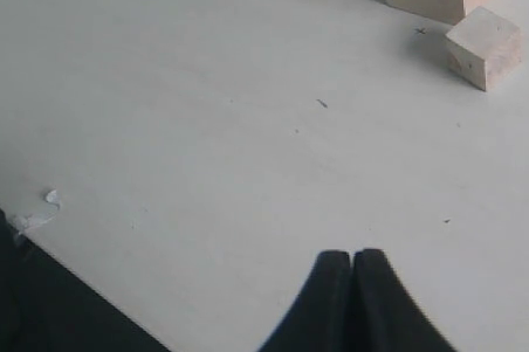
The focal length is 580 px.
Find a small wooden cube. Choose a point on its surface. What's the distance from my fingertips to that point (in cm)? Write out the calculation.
Where the fingertips would meet: pixel (352, 295), depth ≈ 12.0 cm
Small wooden cube: pixel (485, 41), depth ≈ 42.2 cm
Forward = object depth - fingertip depth = 42.2 - 12.0 = 30.2 cm
Right of the fingertips ≈ 10.1 cm
Down from the fingertips ≈ -10.1 cm
Straight-line distance = sqrt(forward^2 + right^2 + down^2) = sqrt(30.2^2 + 10.1^2 + (-10.1)^2) = 33.4 cm
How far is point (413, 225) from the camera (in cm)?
39.9
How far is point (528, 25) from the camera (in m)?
0.470
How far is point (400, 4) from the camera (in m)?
0.512
